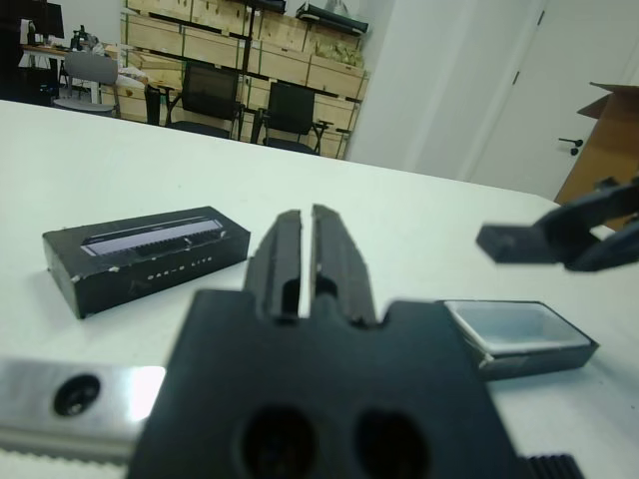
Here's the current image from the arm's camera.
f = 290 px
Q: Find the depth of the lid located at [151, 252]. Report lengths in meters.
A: roughly 0.173 m
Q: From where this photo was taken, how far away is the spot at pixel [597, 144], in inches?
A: roughly 54.1 in
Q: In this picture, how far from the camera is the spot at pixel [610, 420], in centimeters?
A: roughly 16.8 cm
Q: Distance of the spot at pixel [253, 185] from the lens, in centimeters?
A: roughly 40.7 cm
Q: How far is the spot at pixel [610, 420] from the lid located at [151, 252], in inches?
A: roughly 11.6 in
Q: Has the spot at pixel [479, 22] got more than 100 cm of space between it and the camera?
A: yes
